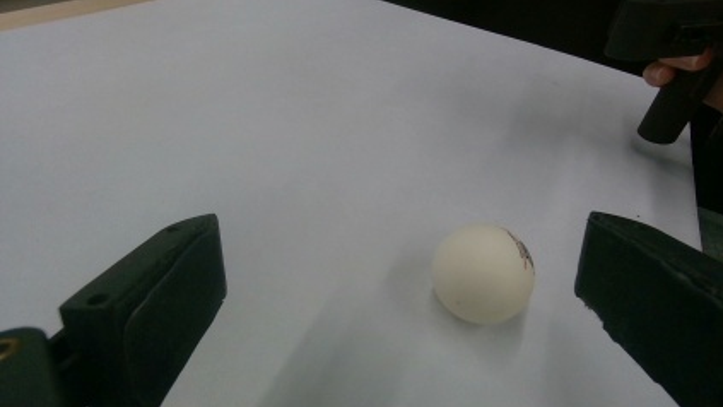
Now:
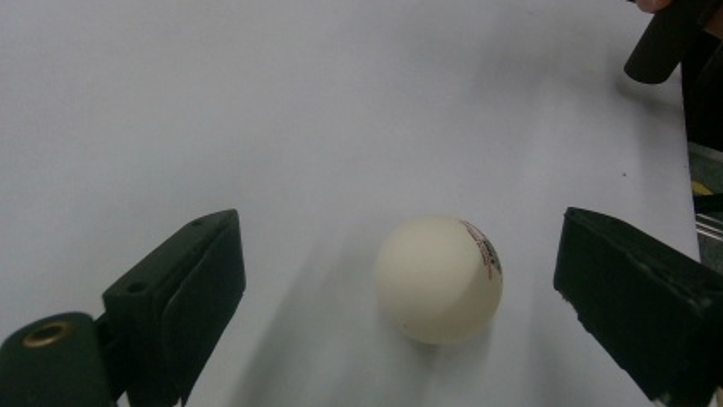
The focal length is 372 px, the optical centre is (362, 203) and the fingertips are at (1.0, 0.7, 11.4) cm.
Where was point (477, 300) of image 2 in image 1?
[515, 283]
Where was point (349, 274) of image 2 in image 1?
[405, 273]
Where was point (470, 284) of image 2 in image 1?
[511, 271]
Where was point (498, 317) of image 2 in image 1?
[529, 311]
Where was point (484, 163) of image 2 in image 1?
[516, 196]
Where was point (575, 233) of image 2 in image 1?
[599, 238]
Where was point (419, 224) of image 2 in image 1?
[469, 228]
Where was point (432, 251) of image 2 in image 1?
[480, 245]
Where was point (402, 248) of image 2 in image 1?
[454, 247]
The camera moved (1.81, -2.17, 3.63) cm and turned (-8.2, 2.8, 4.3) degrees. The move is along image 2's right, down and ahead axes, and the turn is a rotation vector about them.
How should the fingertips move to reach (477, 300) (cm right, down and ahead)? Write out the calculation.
Match in image 1: (515, 283)
Lens distortion: small
With the camera's turn undone = (515, 283) rotated by (8.2, -2.8, -4.3) degrees = (495, 217)
Shift in y = 217 − 300 = -83 px
Pixels from centre = 217 − 203 = 14 px
Depth = (focal length × move down − pixels from centre × move ahead) / shift = (372 × (-2.17) − 14 × 3.63) / (-83) = (-807.24 − 50.82) / (-83) = -858.06 / (-83) = 10.3 cm
Right of the camera = (x − centre x) × depth / focal length = (477 − 362) × 10.3 / 372 = 3.2 cm
Down from the camera = (y − centre y) × depth / focal length = (300 − 203) × 10.3 / 372 = 2.7 cm
From the fingertips = (right, down, depth) − fingertips = (3.2, 2.7, 10.3) − (1.0, 0.7, 11.4) = (2.2, 2.0, -1.1) cm
Between the fingers? maybe
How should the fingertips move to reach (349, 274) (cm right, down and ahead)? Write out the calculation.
Match in image 1: (405, 273)
Lens distortion: small
With the camera's turn undone = (405, 273) rotated by (8.2, -2.8, -4.3) degrees = (389, 216)
Shift in y = 216 − 274 = -58 px
Pixels from centre = 216 − 203 = 13 px
Depth = (focal length × move down − pixels from centre × move ahead) / shift = (372 × (-2.17) − 13 × 3.63) / (-58) = (-807.24 − 47.19) / (-58) = -854.43 / (-58) = 14.7 cm
Right of the camera = (x − centre x) × depth / focal length = (349 − 362) × 14.7 / 372 = -0.5 cm
Down from the camera = (y − centre y) × depth / focal length = (274 − 203) × 14.7 / 372 = 2.8 cm
From the fingertips = (right, down, depth) − fingertips = (-0.5, 2.8, 14.7) − (1.0, 0.7, 11.4) = (-1.5, 2.1, 3.3) cm
Between the fingers? no
